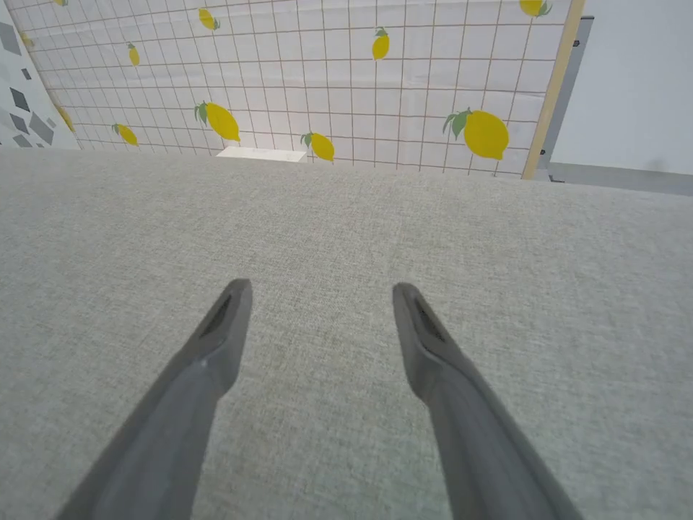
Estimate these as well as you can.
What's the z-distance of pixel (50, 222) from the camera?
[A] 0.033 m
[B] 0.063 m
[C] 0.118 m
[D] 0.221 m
[D] 0.221 m

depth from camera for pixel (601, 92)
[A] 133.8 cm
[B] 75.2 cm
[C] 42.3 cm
[B] 75.2 cm

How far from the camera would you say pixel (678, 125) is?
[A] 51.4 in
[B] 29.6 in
[B] 29.6 in

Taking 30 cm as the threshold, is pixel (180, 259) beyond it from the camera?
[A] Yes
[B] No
[B] No

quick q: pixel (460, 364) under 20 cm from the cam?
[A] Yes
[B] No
[A] Yes

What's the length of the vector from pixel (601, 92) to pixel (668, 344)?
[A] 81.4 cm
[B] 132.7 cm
[A] 81.4 cm

